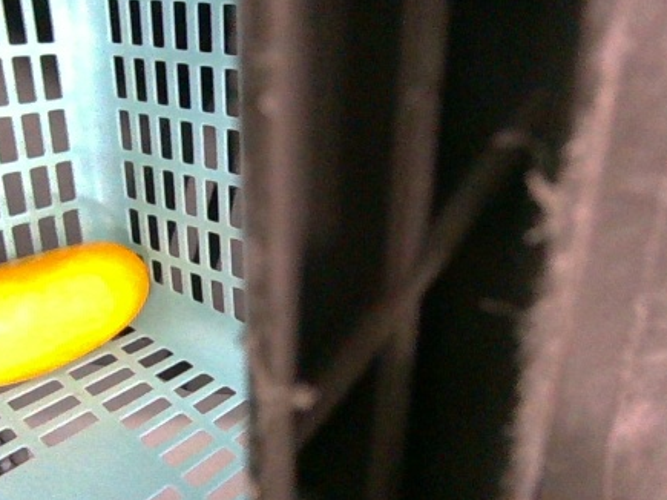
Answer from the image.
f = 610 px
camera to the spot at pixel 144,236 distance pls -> 13.9 in
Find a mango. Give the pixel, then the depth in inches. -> 29,313, 11.6 in
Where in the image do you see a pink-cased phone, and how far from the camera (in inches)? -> can't see any pink-cased phone
